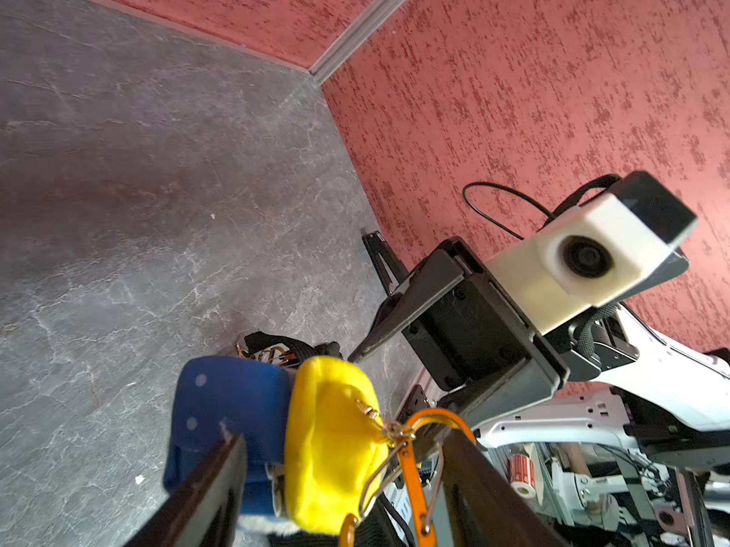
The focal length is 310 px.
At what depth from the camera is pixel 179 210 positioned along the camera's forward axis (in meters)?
0.370

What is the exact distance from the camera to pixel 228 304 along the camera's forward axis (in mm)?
386

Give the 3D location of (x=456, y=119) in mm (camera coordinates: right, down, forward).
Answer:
(202, -326, 710)

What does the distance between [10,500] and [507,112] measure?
0.858 m

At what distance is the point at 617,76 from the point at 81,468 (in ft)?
2.959

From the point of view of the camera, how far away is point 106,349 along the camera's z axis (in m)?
0.271

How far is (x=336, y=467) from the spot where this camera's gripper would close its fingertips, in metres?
0.013

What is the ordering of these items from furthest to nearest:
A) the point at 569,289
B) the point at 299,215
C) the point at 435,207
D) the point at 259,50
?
the point at 435,207 > the point at 259,50 > the point at 299,215 > the point at 569,289

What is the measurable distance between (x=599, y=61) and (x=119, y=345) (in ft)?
2.756

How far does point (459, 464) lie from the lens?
8.3 cm

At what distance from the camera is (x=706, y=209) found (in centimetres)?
58.3

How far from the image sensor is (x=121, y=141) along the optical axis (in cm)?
33.7

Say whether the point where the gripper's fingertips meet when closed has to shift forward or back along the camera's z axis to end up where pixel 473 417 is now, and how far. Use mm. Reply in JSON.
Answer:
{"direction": "forward", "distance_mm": 59}

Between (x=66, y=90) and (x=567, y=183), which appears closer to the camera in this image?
(x=66, y=90)

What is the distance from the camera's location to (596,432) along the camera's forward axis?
0.453 m

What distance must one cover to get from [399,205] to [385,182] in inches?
2.73

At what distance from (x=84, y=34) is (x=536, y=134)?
0.751 m

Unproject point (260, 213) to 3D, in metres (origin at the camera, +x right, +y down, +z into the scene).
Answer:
(-0.168, -0.090, 0.479)

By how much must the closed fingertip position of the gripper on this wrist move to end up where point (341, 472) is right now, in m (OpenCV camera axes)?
(-0.001, 0.012, 0.007)

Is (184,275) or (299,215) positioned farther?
(299,215)

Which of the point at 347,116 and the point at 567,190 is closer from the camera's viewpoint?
the point at 567,190

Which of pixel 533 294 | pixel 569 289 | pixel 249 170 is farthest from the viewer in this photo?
pixel 249 170

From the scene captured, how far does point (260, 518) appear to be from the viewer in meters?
0.098

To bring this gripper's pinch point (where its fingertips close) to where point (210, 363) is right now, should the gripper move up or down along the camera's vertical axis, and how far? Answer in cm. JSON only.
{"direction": "up", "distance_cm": 1.9}

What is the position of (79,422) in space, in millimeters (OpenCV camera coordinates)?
(-242, 118, 242)

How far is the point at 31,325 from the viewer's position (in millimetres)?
235

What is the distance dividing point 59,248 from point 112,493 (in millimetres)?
210
